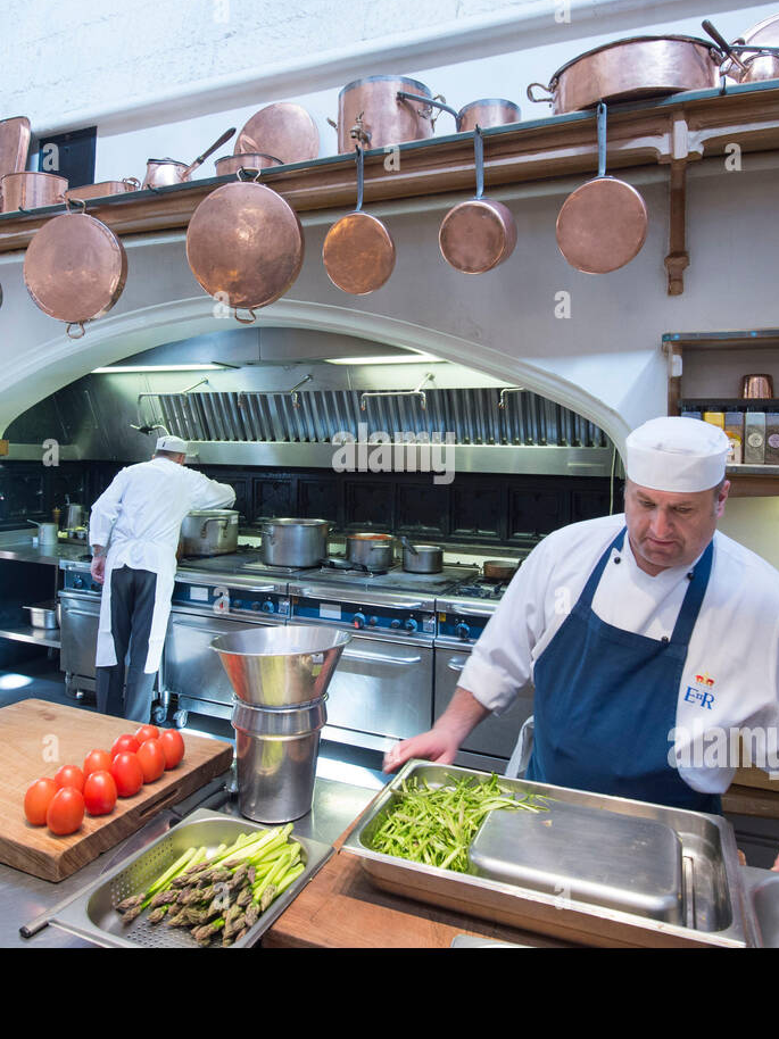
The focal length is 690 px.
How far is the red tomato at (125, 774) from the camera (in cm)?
170.4
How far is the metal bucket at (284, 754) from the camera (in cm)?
170.6
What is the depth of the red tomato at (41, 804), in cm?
155.5
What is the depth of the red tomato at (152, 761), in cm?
178.3
